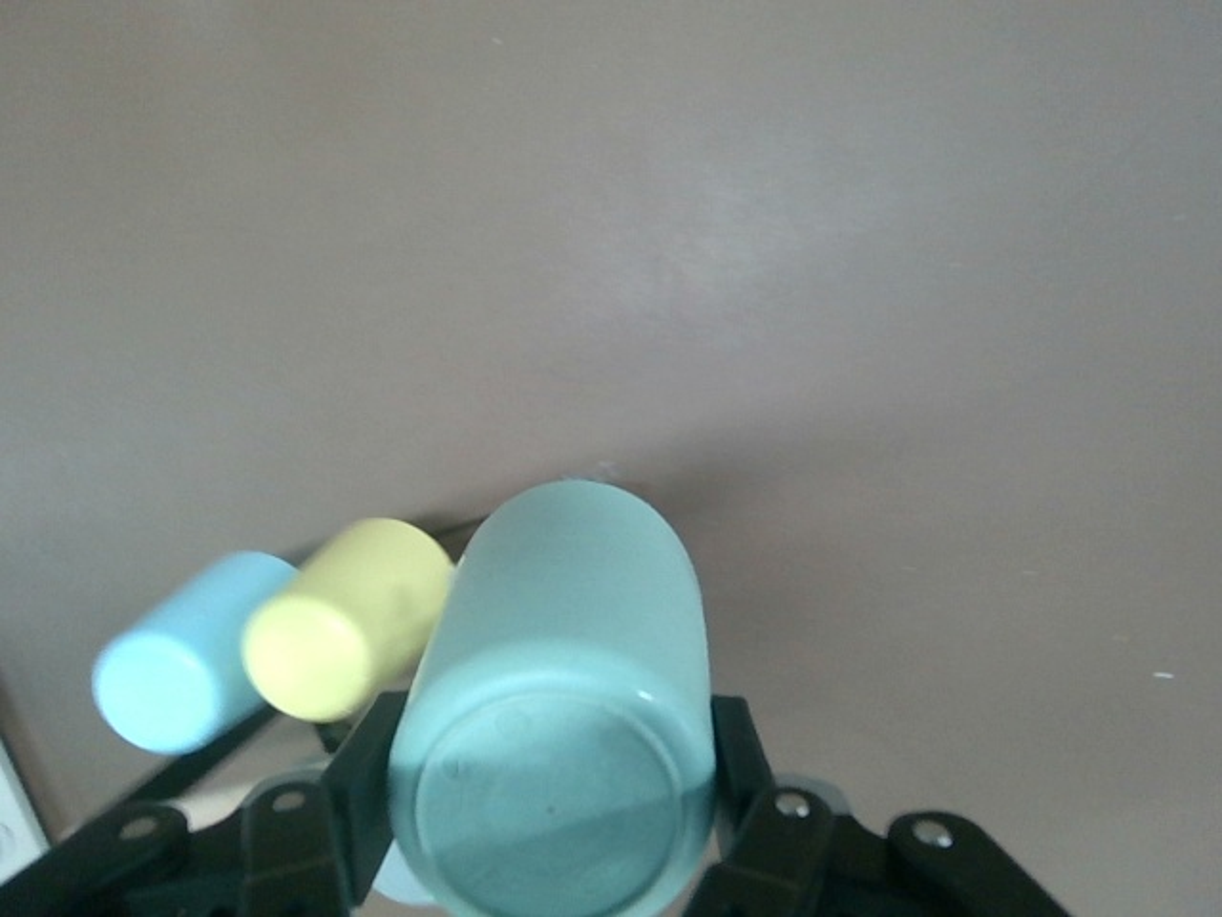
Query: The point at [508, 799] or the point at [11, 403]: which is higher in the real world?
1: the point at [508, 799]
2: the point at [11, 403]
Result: 1
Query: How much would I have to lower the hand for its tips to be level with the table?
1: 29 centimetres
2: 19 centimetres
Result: 1
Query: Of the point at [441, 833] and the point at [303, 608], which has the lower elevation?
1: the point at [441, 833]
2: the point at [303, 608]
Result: 2
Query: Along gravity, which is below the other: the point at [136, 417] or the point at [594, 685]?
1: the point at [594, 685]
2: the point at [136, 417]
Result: 2
